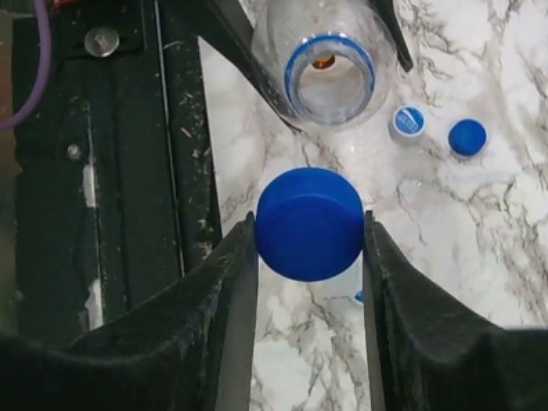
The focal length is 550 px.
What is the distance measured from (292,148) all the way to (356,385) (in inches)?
7.61

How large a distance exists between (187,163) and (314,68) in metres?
0.299

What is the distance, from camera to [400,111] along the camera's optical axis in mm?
444

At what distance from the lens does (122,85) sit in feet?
1.573

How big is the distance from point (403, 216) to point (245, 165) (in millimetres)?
137

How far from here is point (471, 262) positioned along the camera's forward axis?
42.8 centimetres

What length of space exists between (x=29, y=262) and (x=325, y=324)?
0.772 feet

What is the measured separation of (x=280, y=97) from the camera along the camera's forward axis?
212 mm

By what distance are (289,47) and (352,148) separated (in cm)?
26.7

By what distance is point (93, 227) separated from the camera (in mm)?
452

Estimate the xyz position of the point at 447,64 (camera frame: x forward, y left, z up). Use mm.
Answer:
(467, -156, 127)

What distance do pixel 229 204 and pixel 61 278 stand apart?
139 mm

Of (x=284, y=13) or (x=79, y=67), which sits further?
(x=79, y=67)

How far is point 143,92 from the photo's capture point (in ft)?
1.569

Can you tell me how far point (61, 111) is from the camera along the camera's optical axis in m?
0.475

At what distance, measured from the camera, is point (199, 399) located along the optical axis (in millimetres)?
76

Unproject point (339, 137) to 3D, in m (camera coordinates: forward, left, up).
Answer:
(0.458, -0.056, 0.058)

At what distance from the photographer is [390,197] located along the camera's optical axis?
444 mm

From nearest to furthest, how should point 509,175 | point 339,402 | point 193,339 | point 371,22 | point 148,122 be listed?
point 193,339 < point 371,22 < point 339,402 < point 509,175 < point 148,122

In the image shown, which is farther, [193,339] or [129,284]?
[129,284]

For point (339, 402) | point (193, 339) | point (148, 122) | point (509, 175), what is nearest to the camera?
point (193, 339)

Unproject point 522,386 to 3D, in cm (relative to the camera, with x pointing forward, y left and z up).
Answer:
(3.2, -1.5, -1.1)

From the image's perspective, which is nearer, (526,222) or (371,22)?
(371,22)
